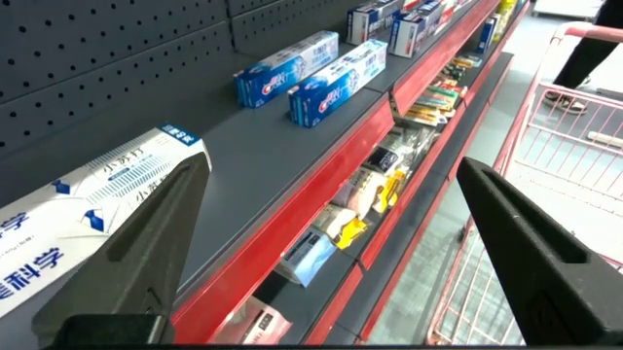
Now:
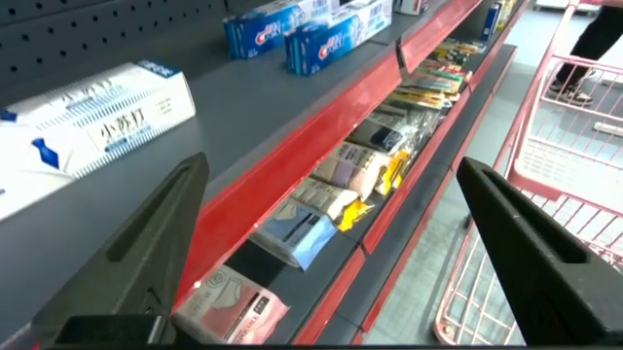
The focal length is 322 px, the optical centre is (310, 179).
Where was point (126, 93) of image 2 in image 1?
[156, 163]
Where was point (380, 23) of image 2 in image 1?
[374, 70]
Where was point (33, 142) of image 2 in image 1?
[86, 214]
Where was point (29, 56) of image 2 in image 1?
[62, 110]
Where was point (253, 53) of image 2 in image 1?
[260, 103]
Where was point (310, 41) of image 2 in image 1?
[311, 100]
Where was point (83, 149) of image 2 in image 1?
[122, 214]
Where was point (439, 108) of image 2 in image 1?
[434, 125]
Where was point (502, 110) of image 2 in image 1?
[498, 121]
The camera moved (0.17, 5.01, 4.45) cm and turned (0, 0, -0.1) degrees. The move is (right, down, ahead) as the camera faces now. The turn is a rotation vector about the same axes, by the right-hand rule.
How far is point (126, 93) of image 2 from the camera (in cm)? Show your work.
Match in image 1: (156, 163)
Lens distortion: small
Corrected for the turn = (156, 163) rotated by (0, 0, 0.1) degrees = (156, 163)
Parallax in y = 163 - 93 = 70 px
Pixels from centre = 163 - 179 = -16 px
Depth = (focal length · move down - pixels from centre · move ahead) / parallax = (322 · 5.01 - (-16) · 4.45) / 70 = (1613.22 - (-71.2)) / 70 = 1684.42 / 70 = 24.1 cm
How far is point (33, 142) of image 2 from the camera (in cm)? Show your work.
Match in image 1: (86, 214)
Lens distortion: small
Corrected for the turn = (86, 214) rotated by (0, 0, 0.1) degrees = (86, 214)
Parallax in y = 214 - 142 = 72 px
Pixels from centre = 214 - 179 = 35 px
Depth = (focal length · move down - pixels from centre · move ahead) / parallax = (322 · 5.01 - 35 · 4.45) / 72 = (1613.22 - 155.75) / 72 = 1457.47 / 72 = 20.2 cm
